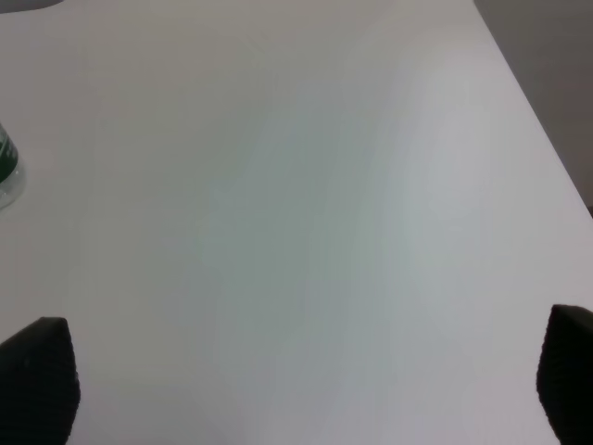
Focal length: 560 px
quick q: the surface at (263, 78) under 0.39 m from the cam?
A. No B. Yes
A
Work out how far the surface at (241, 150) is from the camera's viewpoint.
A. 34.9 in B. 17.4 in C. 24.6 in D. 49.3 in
B
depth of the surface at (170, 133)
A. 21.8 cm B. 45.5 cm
B
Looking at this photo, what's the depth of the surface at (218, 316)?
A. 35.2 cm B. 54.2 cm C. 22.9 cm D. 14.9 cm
A
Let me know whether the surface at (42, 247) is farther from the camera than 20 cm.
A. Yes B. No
A
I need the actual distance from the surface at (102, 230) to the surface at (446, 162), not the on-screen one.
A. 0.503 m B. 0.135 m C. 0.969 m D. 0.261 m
D
